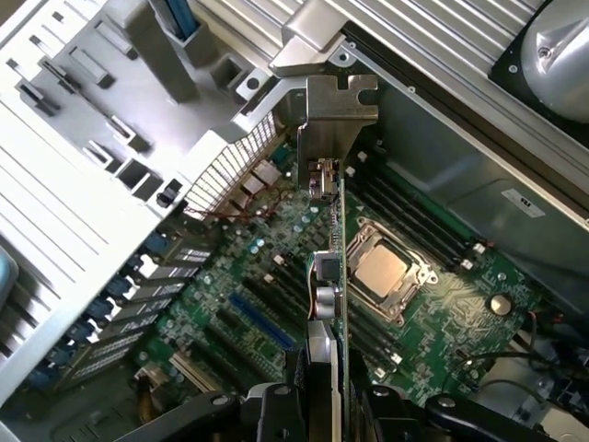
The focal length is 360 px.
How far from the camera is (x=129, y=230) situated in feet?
0.751

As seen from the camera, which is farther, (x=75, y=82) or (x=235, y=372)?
(x=75, y=82)

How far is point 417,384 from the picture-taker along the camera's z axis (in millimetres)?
353

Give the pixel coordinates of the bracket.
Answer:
(336, 110)

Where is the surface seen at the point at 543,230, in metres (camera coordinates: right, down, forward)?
(0.190, 0.004, 0.272)

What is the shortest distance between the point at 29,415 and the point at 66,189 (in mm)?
257

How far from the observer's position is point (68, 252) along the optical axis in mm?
403

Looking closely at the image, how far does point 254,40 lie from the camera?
0.429 m

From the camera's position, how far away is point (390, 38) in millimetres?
424

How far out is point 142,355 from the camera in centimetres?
36.6

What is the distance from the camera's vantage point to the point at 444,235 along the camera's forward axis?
369mm

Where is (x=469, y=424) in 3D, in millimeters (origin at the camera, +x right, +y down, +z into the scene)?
(41, 47, 83)

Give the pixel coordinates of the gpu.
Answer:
(336, 267)

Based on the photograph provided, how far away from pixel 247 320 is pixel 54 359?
168 millimetres

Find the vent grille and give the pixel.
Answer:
(235, 169)

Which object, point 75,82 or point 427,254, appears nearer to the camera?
point 427,254

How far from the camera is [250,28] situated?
1.416 feet

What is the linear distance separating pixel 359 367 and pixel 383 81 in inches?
7.64

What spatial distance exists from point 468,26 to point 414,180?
21.3cm

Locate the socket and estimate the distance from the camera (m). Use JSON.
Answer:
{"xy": [382, 271], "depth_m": 0.361}
